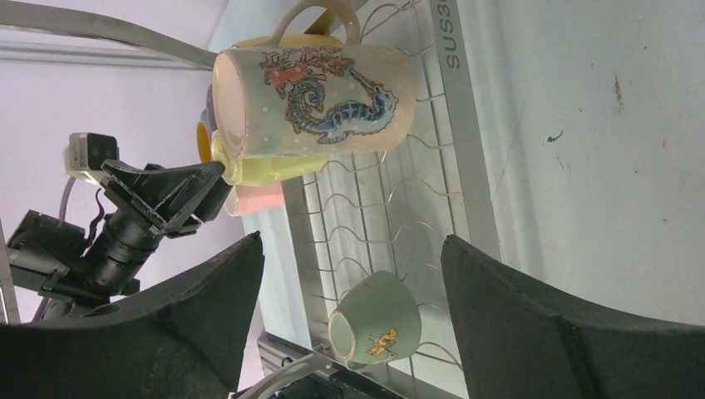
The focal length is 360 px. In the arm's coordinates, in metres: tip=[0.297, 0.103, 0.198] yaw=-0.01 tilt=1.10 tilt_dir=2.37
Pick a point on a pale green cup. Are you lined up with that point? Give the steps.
Pale green cup: at (374, 327)
Going straight down, the gripper lands at: (565, 188)
Error right in the image ≈ -0.102 m
Error up in the image ≈ -0.130 m
Image right, in the arm's axes = (cos(yaw), sin(yaw)) = (cos(-0.01), sin(-0.01)) = (1.000, -0.010)
Image up, in the arm's axes = (-sin(yaw), cos(yaw)) = (0.010, 1.000)
Move = error right · image right + error up · image up = -0.102 · (1.000, -0.010) + (-0.130) · (0.010, 1.000) = (-0.103, -0.129) m
New position = tip + move = (0.297, 0.103) + (-0.103, -0.129) = (0.194, -0.026) m
Distance to move = √((-0.103)² + (-0.129)²) = 0.165 m
Lined up (within 0.02 m)? 0.165 ≥ 0.02, so no
